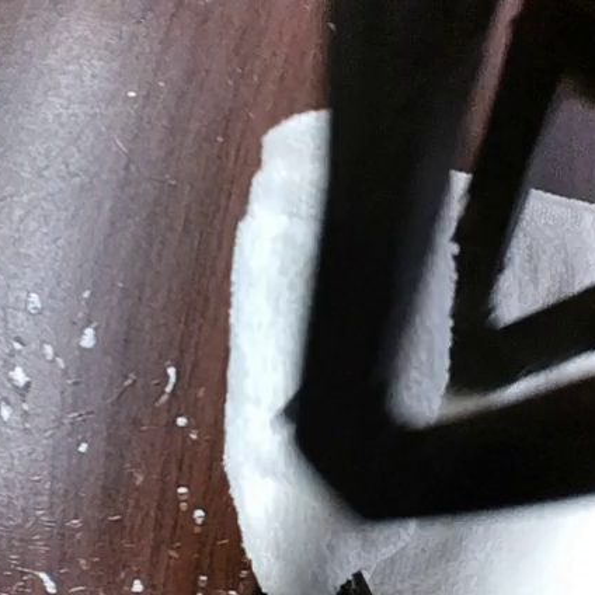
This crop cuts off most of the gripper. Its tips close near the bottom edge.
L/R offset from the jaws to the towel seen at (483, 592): right: 0.05m
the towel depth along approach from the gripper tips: 0.01m
